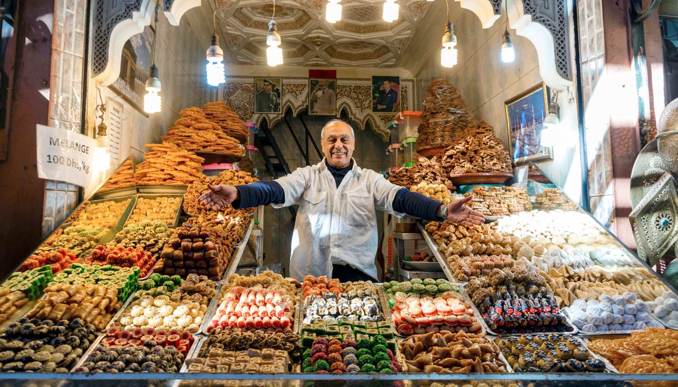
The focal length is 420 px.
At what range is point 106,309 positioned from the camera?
74.4 inches

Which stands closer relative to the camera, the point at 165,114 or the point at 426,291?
the point at 426,291

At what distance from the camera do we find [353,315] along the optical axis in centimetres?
187

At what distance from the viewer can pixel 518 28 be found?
323 centimetres

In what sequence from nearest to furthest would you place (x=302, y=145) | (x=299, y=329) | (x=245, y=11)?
(x=299, y=329), (x=245, y=11), (x=302, y=145)

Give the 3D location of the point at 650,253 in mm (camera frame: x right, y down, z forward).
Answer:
(1902, 368, 2559)

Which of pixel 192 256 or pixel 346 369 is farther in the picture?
pixel 192 256

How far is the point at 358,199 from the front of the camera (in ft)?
9.78

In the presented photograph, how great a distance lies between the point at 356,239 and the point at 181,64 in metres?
4.39

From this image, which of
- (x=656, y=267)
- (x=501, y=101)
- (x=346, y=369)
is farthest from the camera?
(x=501, y=101)

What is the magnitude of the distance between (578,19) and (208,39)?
20.7 feet

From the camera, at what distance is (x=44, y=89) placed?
267 cm

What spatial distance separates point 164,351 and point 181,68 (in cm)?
529

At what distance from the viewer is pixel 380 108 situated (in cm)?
912

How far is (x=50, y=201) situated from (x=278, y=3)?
16.3 feet

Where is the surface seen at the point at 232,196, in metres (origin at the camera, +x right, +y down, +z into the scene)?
(-0.63, 0.02, 2.50)

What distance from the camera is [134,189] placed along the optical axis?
3.36 metres

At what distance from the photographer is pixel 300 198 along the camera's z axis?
307 cm

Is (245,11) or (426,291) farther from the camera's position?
(245,11)

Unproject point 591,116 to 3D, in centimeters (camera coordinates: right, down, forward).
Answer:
(183, -56, 304)

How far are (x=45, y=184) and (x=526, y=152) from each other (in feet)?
13.5

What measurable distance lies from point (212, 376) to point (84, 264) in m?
1.72

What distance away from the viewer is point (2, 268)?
263 cm
